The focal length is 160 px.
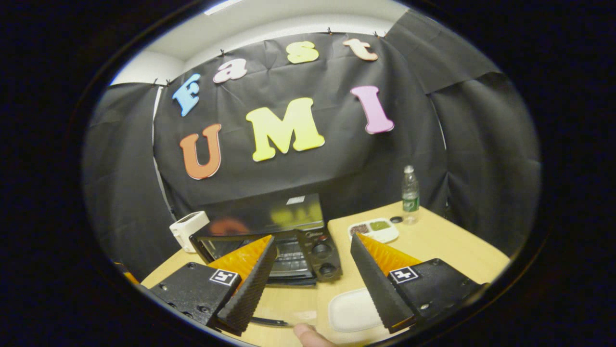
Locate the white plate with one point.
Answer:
(352, 310)

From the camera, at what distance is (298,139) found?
0.739m

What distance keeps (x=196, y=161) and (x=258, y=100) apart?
0.519 meters

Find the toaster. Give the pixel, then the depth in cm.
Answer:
(189, 229), 56.1 cm

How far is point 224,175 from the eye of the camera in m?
0.739

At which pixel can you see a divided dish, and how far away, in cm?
(374, 229), 49.6 cm

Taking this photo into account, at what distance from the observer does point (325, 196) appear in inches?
29.71

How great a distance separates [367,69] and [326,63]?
0.256 m

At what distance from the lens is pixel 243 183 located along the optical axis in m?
0.752

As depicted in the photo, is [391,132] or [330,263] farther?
[391,132]

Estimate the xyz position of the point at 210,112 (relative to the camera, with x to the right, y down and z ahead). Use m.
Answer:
(-0.563, -0.418, 0.674)

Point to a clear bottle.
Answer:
(410,195)

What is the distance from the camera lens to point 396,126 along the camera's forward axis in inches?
27.84

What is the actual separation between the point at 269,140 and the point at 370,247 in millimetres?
727

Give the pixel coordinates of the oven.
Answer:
[284, 240]

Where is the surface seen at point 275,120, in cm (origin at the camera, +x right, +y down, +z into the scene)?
(-17.2, -32.1, 72.1)

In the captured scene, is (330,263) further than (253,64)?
No

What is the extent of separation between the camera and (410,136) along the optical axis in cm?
70.9

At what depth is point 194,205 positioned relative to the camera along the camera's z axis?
29.16 inches

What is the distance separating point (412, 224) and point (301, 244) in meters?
0.441

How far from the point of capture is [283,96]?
2.315 feet

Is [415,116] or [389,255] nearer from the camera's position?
[389,255]
